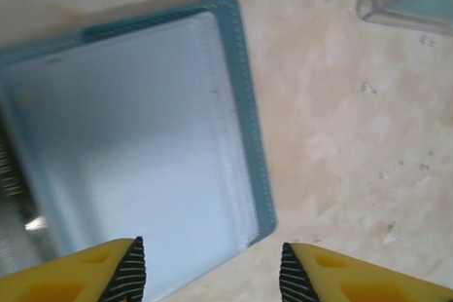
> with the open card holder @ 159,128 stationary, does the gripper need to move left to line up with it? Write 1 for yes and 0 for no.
1
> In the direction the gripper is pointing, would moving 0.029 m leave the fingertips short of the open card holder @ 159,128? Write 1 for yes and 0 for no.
1
